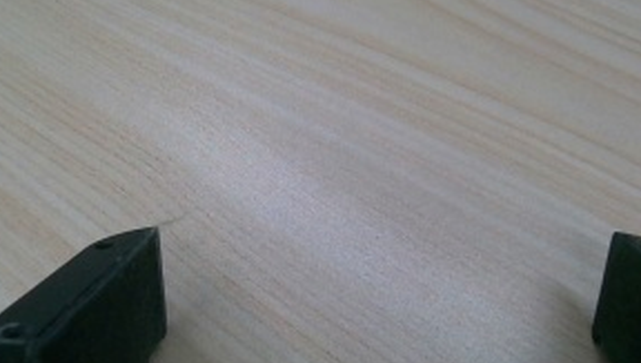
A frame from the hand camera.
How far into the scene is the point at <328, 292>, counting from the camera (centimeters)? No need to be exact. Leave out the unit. 10
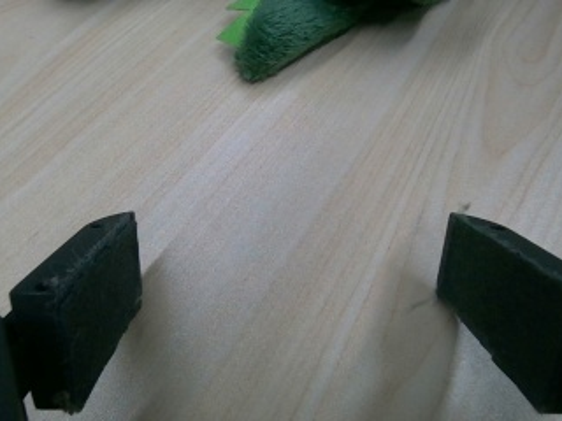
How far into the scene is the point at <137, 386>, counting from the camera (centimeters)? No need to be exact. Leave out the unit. 9
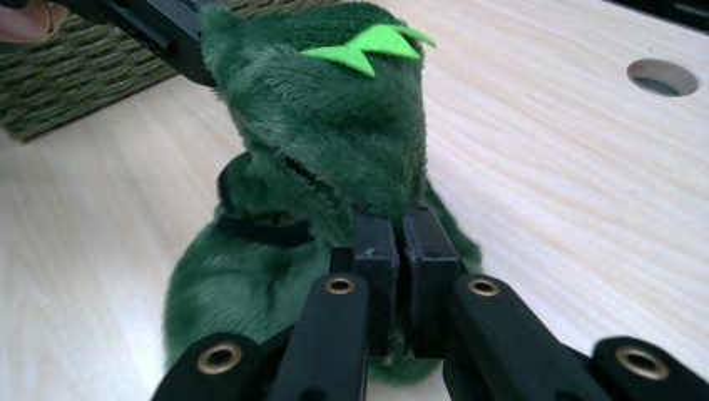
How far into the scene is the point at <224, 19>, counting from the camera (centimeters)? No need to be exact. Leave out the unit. 10
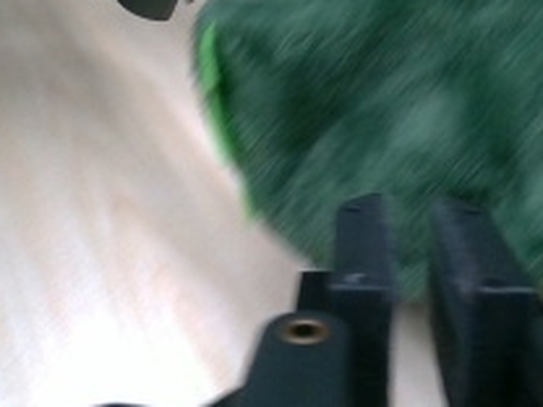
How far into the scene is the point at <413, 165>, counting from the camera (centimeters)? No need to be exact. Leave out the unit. 10
